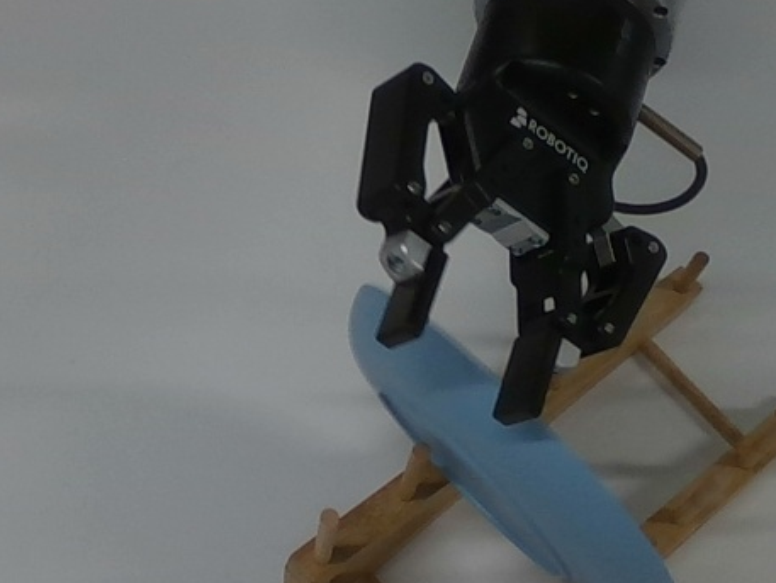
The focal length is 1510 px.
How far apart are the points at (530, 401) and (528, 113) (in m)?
0.120
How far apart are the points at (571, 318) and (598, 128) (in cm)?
8.2
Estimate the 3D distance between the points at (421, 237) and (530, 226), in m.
0.053
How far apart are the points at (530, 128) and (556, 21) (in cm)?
4.8
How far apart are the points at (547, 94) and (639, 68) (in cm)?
4.3
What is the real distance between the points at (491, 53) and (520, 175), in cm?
5.3
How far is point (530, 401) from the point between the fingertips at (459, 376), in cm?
2.8
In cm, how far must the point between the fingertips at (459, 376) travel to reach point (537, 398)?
3.1
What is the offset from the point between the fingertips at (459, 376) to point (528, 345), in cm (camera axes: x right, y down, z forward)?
2.9, -1.0, 2.4
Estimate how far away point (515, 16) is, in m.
0.614
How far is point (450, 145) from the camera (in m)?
0.598
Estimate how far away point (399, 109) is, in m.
0.575
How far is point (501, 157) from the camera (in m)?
0.580
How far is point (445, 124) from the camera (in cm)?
59.9
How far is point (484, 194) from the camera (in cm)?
57.0
